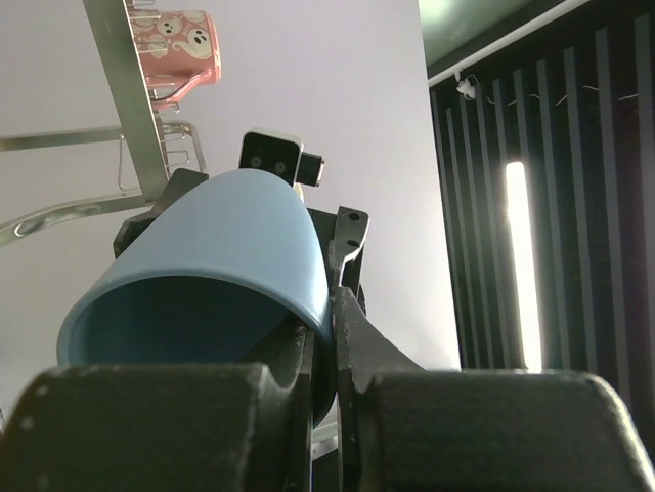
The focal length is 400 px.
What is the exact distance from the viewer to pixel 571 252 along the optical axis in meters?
2.026

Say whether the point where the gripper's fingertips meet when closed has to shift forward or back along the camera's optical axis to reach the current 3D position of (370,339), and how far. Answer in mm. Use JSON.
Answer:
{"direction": "back", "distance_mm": 55}

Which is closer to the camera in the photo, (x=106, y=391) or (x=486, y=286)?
(x=106, y=391)

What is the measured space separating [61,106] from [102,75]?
8.5 centimetres

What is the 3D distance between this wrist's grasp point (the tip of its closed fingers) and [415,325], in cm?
83.4

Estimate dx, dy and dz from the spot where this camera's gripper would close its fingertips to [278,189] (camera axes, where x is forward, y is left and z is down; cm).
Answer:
(0.9, 1.9, -4.1)

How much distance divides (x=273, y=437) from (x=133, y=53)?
398 mm

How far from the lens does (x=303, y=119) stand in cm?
79.7

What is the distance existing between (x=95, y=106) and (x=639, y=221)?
2.020 metres

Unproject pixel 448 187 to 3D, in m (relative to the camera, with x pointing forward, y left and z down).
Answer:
(2.847, -0.840, -0.441)

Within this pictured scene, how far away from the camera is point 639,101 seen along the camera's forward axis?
1.560 meters

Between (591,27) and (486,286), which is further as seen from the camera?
(486,286)

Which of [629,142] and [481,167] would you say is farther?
[481,167]

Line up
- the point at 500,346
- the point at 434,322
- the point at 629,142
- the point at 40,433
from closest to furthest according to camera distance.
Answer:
1. the point at 40,433
2. the point at 434,322
3. the point at 629,142
4. the point at 500,346

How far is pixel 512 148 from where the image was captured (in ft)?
7.329

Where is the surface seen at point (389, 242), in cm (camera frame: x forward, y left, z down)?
(89.4, -13.0, -1.5)

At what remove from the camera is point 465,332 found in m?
3.066

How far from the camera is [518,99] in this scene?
2054mm

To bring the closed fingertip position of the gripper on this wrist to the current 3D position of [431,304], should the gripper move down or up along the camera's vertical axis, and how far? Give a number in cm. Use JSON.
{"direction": "down", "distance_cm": 11.5}

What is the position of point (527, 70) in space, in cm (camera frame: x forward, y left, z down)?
(201.8, -100.2, -91.0)

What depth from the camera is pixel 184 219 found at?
12.2 cm

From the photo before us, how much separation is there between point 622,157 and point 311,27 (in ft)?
5.047

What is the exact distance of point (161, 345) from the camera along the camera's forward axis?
14.2 cm

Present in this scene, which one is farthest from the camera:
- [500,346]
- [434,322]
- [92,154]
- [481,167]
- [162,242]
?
[500,346]

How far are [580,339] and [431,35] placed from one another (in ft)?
6.009

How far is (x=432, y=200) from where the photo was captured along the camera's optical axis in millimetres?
921

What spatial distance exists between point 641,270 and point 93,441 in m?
2.197
